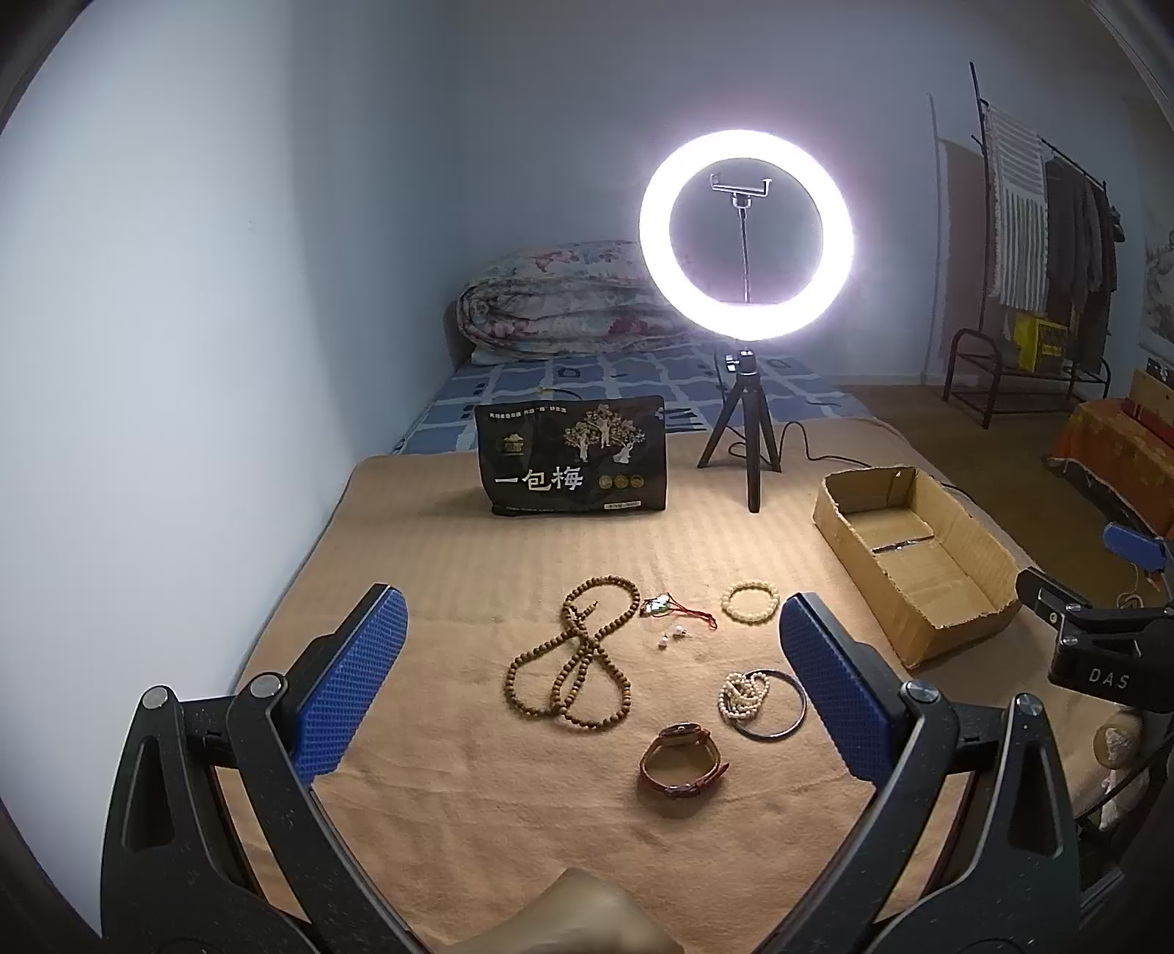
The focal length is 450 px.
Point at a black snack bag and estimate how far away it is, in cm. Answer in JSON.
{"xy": [556, 455], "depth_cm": 56.8}
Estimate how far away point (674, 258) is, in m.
0.489
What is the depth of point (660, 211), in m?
0.463
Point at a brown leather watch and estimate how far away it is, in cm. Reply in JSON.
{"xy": [687, 733], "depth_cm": 28.9}
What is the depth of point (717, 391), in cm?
99.4
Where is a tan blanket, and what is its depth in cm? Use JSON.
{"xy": [462, 803], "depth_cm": 25.8}
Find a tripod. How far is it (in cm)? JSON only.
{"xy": [748, 385], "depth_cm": 55.7}
